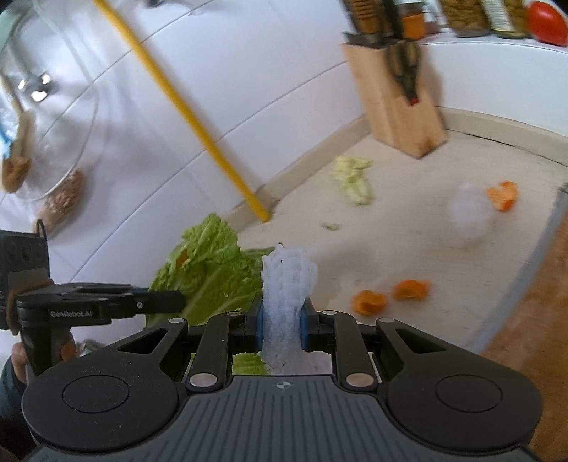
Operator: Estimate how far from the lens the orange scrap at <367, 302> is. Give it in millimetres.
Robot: That's 247 mm.
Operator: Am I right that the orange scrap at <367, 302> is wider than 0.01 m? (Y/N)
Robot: Y
